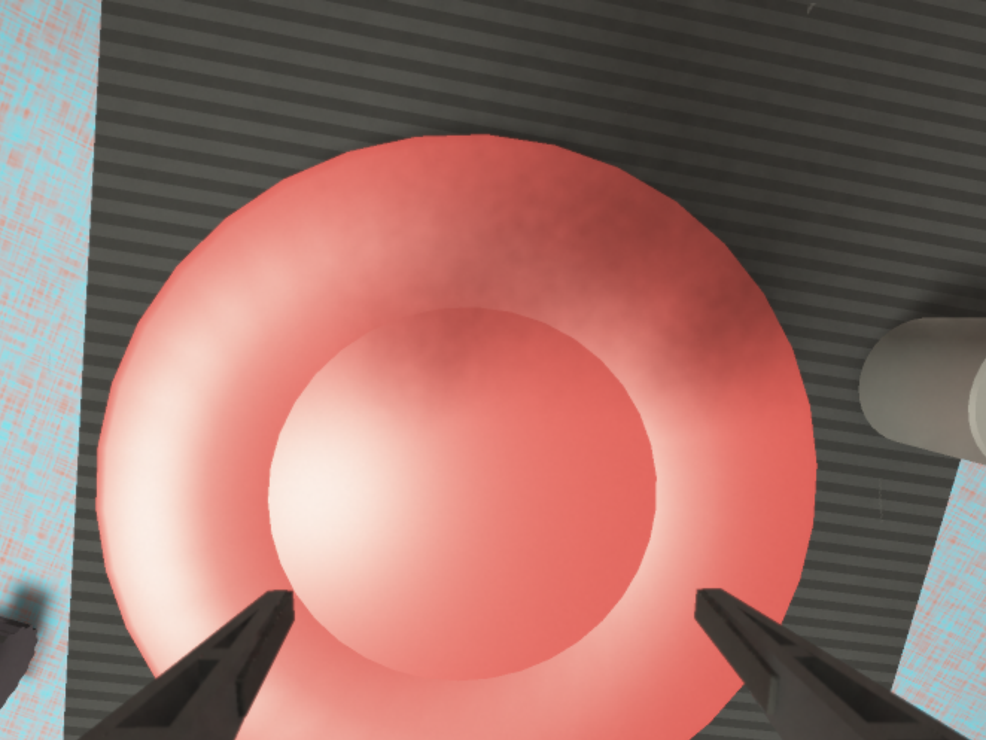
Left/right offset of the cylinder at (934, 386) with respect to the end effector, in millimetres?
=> right: 155 mm
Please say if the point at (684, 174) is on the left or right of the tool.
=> right
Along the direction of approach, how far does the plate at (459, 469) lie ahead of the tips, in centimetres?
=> 9.4 cm
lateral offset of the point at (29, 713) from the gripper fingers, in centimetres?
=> left: 18.3 cm
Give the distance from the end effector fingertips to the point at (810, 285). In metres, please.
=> 0.182 m
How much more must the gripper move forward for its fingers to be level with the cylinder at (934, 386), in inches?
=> 2.9 in
